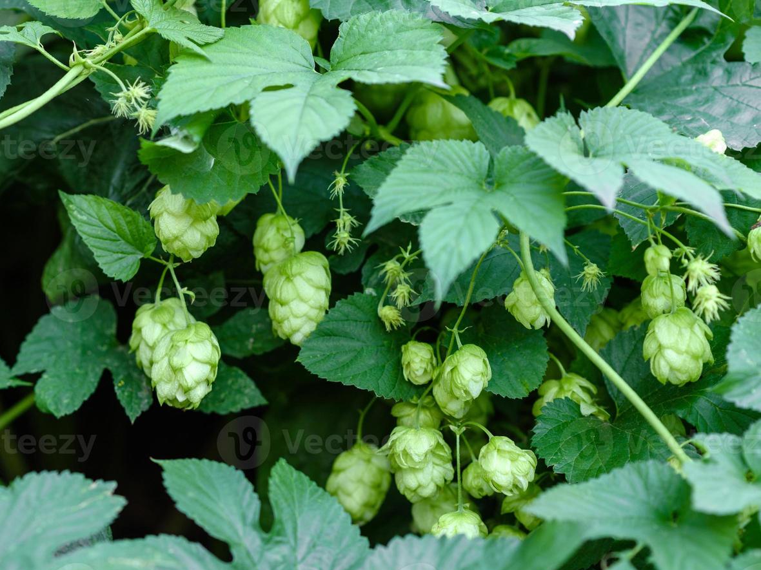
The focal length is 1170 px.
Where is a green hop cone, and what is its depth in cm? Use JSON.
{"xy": [298, 295], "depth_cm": 52.9}
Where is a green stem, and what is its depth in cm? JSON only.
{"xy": [592, 353], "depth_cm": 47.5}
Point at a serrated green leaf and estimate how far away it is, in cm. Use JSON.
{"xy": [647, 519], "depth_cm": 41.6}
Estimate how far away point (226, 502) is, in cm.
44.6
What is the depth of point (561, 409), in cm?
51.4
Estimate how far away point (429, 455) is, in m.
0.514
